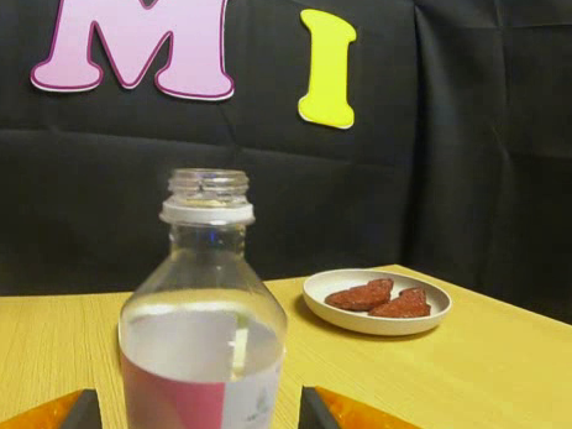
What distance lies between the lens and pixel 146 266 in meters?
0.622

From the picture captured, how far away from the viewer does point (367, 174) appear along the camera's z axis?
0.947m

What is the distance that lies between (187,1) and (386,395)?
2.331ft

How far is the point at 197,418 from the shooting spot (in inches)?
4.51

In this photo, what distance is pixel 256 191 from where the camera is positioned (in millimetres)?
742

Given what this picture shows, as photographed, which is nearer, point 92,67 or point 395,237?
point 92,67

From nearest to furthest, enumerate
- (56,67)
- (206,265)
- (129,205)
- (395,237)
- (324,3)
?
(206,265) → (56,67) → (129,205) → (324,3) → (395,237)

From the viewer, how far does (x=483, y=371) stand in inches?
14.06

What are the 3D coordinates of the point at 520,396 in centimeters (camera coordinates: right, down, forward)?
(23.5, 18.8, 30.1)

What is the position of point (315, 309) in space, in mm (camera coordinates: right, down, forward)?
(39, 131, 478)

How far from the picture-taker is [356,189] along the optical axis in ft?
3.041

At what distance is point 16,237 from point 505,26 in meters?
1.262

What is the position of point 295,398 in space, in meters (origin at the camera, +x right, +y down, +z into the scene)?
(0.014, 0.170, 0.299)

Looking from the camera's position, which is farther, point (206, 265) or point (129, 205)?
point (129, 205)

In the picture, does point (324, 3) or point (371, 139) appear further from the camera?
point (371, 139)

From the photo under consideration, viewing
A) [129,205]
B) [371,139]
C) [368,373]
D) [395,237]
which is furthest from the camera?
[395,237]

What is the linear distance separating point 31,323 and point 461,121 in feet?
3.567

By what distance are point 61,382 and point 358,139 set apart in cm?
81.6

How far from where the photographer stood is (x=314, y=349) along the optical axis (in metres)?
0.401

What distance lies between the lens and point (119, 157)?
0.570m

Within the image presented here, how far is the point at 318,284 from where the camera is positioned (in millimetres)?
568

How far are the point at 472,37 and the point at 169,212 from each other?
3.831 feet

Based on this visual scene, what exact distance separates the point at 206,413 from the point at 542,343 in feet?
1.632
